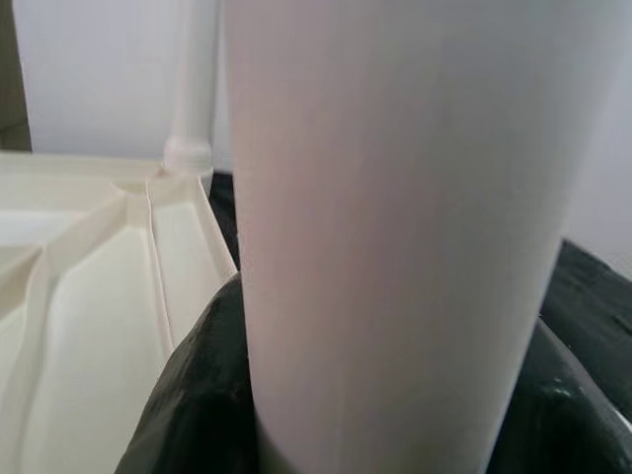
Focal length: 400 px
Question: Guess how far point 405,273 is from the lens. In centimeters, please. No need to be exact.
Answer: ~5 centimeters.

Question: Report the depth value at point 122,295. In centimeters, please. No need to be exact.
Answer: ~28 centimeters.

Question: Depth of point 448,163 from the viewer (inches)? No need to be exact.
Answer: ~2 inches.

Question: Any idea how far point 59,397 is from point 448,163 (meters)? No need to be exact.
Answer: ~0.24 meters.

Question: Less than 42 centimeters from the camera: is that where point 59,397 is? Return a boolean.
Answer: True

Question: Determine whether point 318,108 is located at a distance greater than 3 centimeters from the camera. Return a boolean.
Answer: True

